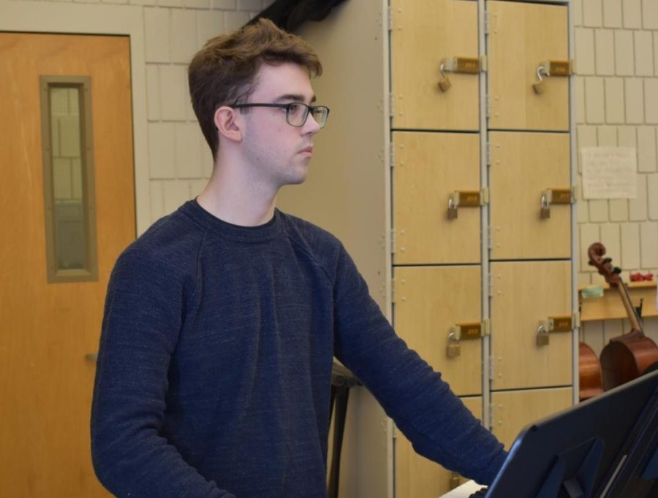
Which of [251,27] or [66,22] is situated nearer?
[251,27]

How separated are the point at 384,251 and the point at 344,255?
4.65 feet

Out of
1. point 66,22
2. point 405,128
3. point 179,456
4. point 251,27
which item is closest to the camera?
point 179,456

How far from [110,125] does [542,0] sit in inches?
72.7

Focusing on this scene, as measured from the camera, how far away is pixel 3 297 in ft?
12.4

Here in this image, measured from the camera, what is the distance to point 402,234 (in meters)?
3.15

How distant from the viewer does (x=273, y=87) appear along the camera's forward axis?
5.20ft

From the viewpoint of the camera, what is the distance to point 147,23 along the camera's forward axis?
156 inches

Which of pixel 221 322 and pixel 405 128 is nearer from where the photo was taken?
pixel 221 322

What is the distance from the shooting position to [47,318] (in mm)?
3818

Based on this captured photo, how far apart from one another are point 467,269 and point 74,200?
1717 millimetres

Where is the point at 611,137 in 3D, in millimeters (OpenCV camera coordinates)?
(1397, -551, 4531)

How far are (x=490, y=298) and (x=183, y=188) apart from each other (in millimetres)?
1475

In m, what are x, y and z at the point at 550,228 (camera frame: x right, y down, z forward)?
(0.82, -0.07, 3.39)

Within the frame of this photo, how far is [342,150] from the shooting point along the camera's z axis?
3.42 m

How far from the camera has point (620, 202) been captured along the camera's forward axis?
179 inches

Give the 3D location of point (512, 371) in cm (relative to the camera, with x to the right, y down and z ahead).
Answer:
(67, 45, 334)

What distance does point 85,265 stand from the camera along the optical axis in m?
3.89

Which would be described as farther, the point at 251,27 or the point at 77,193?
the point at 77,193

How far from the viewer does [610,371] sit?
409cm

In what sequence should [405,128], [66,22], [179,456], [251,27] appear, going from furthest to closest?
[66,22] > [405,128] > [251,27] > [179,456]

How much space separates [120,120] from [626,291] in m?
2.33

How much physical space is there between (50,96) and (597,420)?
326 centimetres
